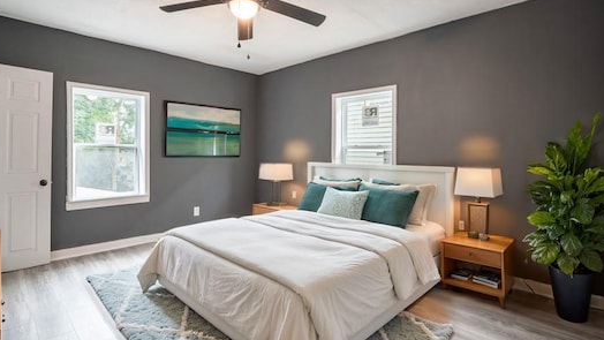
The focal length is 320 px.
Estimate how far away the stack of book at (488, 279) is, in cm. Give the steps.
Edges: (472, 275), (500, 283)
Real size ≈ 25.5 cm
Size in pixels = √((500 - 472)² + (283 - 275)²) = 29 px
Depth = focal length · real size / size in pixels = 320 · 25.5 / 29 = 281.4 cm
